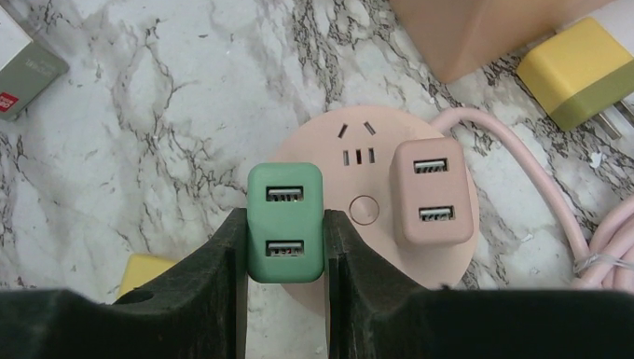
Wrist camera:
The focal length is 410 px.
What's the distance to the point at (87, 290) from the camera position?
23.5 centimeters
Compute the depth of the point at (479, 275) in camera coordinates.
21.3 centimeters
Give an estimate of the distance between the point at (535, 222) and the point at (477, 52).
9.4 centimeters
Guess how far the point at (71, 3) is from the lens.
27.5 centimeters
